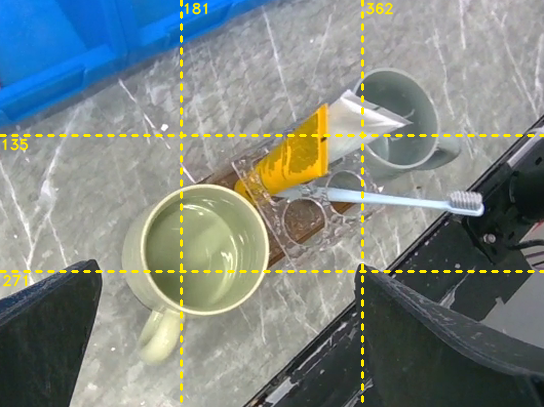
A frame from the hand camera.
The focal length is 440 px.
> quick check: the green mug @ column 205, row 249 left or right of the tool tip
Left
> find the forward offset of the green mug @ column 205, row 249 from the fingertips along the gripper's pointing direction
144 mm
